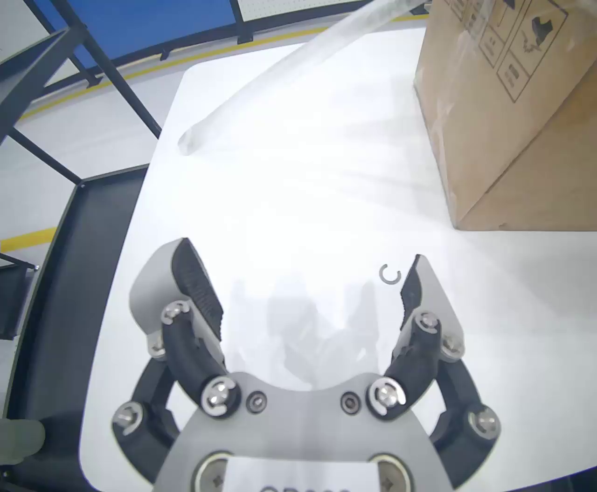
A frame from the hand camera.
Input: how far away is the spot at pixel column 69, row 266 from the camera in this shot
Output: 0.555 m
Input: how far away is the spot at pixel column 144, row 35 from the camera in this shot
Output: 1.738 m
Input: how far away is the spot at pixel column 138, row 172 from the camera in this shot
Output: 0.649 m
Input: how far away is the spot at pixel column 240, row 181 from the camera in this shot
Output: 0.264 m
Input: how far away is the spot at pixel column 285, row 213 from the camera in this shot
Output: 0.236 m
Input: how far away is the spot at pixel column 210, row 32 from the camera in this shot
Output: 1.796 m
Input: the camera and the spot at pixel column 437, row 82 less than 0.11 m apart?
Output: no
Input: Measure the spot at pixel column 437, row 82 to the spot at pixel column 240, row 181, straight line.
Output: 0.239 m
